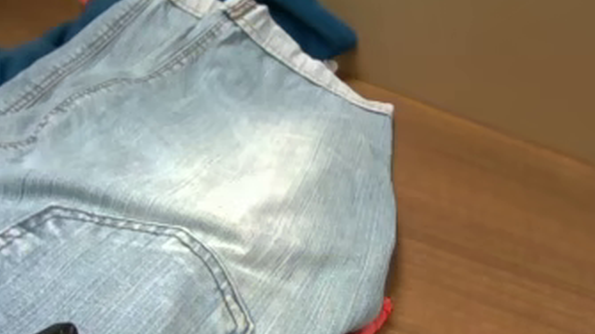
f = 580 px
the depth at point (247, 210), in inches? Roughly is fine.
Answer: About 13 inches.
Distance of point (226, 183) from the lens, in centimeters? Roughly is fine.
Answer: Roughly 36 centimeters from the viewpoint.
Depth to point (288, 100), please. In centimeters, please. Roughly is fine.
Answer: 50 centimeters.
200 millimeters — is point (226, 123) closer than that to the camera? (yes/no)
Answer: no
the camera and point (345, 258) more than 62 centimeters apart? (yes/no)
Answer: no
